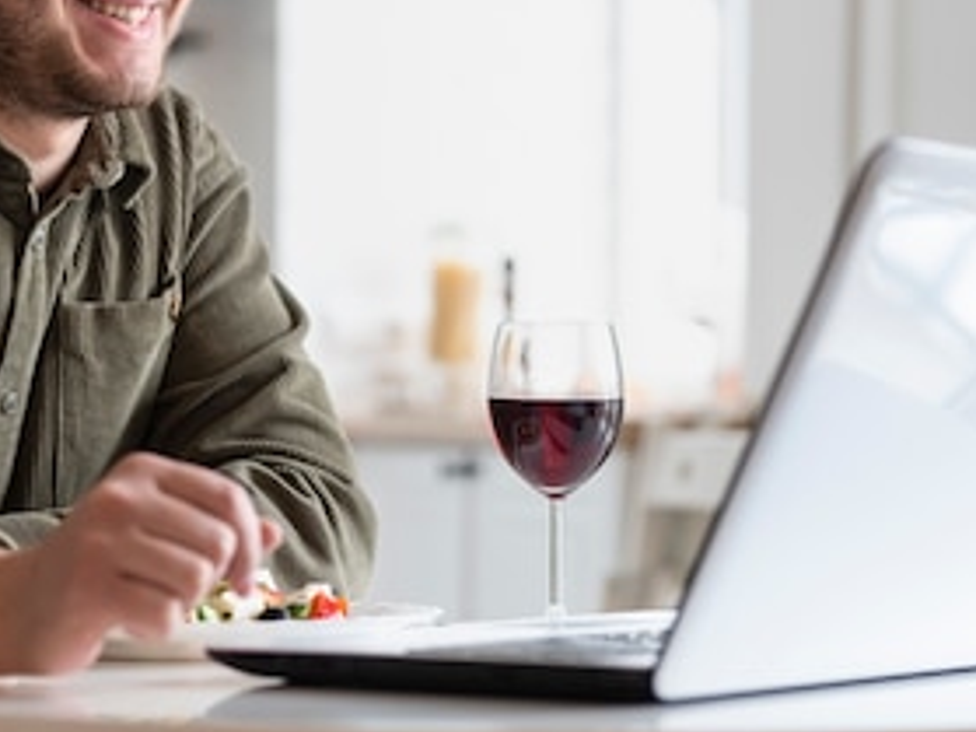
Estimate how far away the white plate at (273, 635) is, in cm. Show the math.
Edges: (103, 652), (443, 615)
True size ≈ 17.3 cm
Size in pixels = √((443 − 103)² + (652 − 615)²) = 342 px
Focal length ≈ 2760 px
Depth = focal length × true size ÷ size in pixels = 2760 × 17.3 ÷ 342 = 139.6 cm
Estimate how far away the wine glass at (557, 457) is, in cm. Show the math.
Edges: (553, 320), (553, 614)
True size ≈ 16.4 cm
Size in pixels = 614 − 320 = 294 px
Depth = focal length × true size ÷ size in pixels = 2760 × 16.4 ÷ 294 = 154.0 cm
